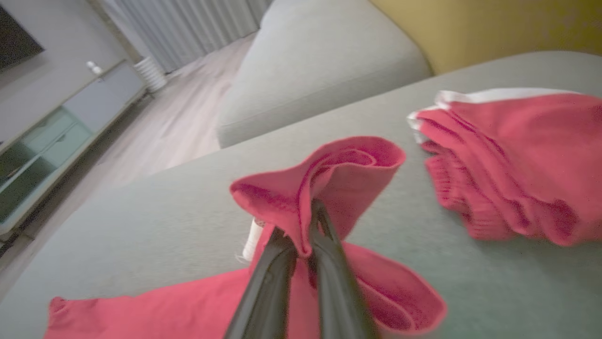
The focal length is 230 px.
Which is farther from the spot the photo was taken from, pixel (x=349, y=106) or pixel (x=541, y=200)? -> Looks like pixel (x=349, y=106).
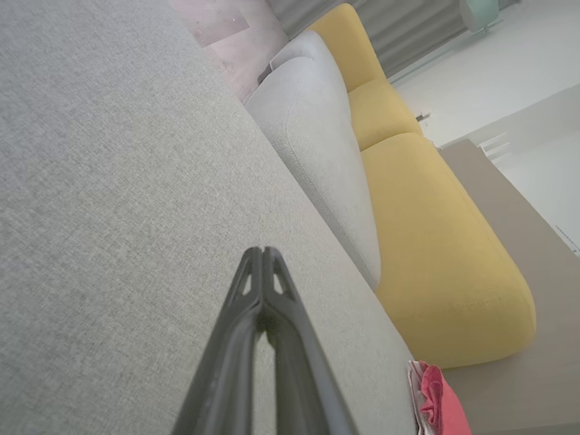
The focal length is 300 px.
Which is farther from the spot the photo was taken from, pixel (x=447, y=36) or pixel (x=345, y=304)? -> Looks like pixel (x=447, y=36).
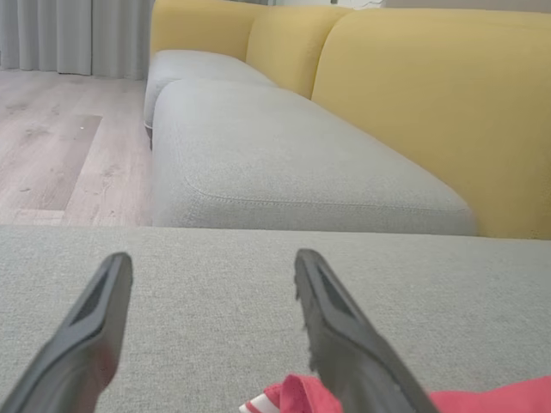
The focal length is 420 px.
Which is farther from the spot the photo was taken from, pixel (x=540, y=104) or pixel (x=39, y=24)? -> Looks like pixel (x=39, y=24).
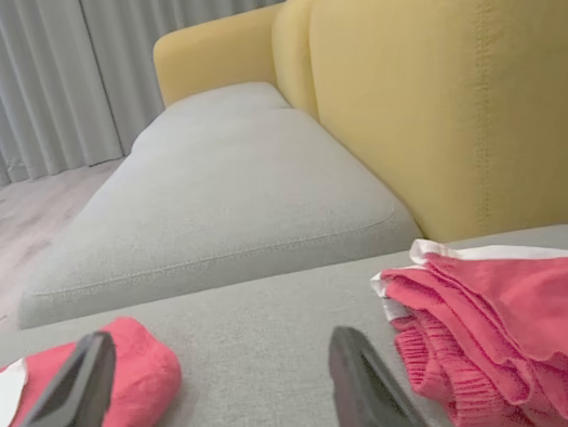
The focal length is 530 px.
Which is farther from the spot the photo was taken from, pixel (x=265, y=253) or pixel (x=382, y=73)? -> Looks like pixel (x=382, y=73).
